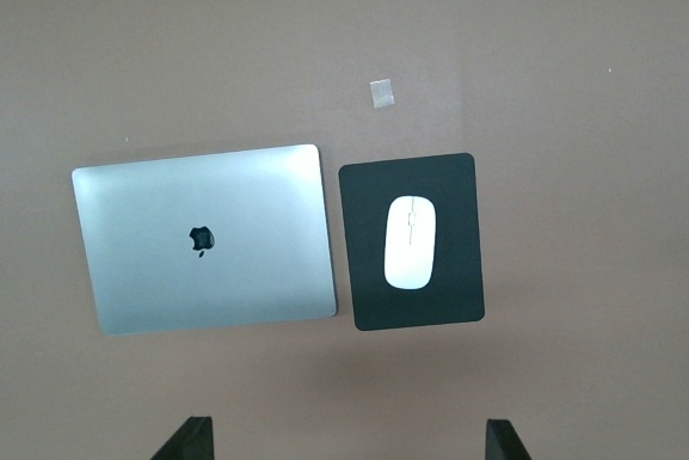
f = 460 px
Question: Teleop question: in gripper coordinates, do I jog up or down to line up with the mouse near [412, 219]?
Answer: up

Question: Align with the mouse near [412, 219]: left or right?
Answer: right

